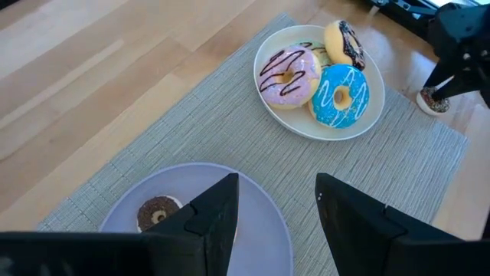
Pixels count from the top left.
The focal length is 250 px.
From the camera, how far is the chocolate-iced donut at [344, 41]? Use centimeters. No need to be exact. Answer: 33cm
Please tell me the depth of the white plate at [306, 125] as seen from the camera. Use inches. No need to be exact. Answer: 13in
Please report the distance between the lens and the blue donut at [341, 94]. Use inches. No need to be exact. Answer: 13in
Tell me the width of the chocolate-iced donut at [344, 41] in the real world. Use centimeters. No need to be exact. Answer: 5cm
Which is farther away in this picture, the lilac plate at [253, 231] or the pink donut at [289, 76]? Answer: the pink donut
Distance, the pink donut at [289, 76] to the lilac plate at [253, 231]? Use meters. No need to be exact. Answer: 0.20m
